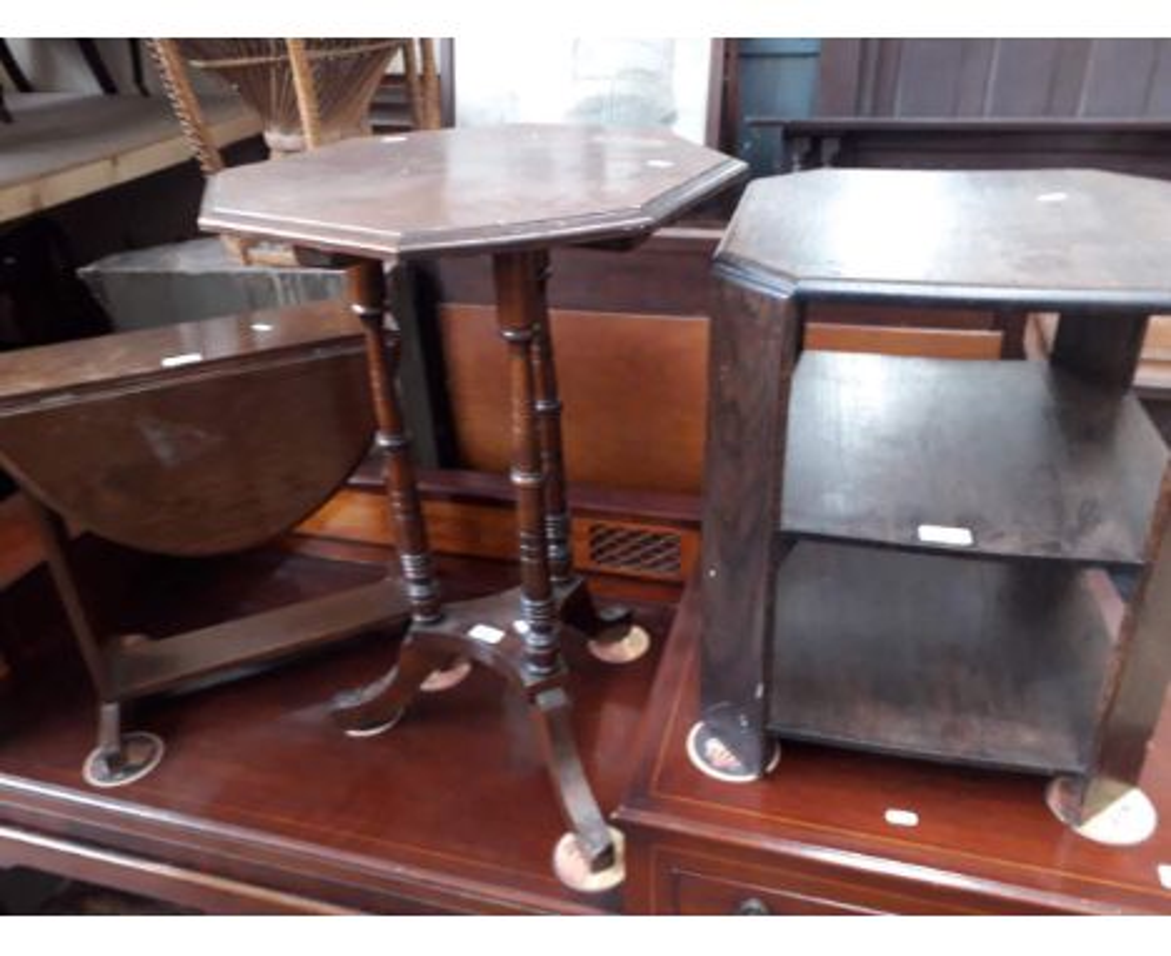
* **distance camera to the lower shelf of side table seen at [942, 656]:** 1.34 m
